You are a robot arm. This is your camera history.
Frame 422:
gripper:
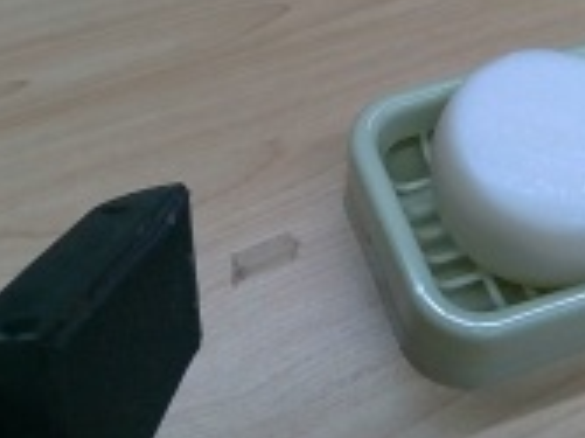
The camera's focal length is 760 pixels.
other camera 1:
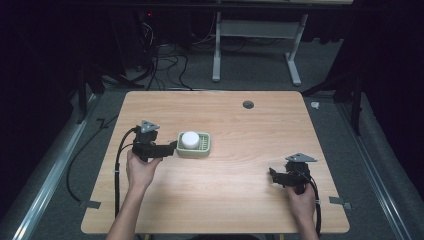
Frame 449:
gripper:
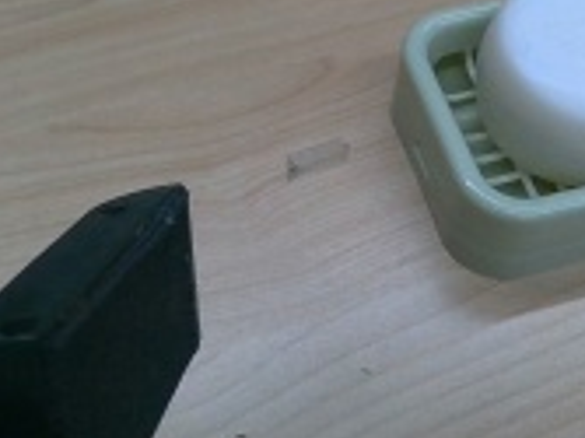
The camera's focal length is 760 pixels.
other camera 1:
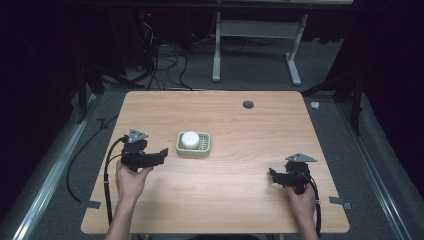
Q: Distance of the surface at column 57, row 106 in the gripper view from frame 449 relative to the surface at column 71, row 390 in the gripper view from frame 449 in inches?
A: ~8.5 inches
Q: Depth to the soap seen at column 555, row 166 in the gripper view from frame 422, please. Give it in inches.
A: ~7.4 inches
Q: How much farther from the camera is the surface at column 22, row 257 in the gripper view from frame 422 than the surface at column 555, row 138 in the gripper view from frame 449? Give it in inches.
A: 1.5 inches
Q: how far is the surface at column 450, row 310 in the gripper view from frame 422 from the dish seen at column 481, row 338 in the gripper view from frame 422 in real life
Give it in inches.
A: ~0.4 inches
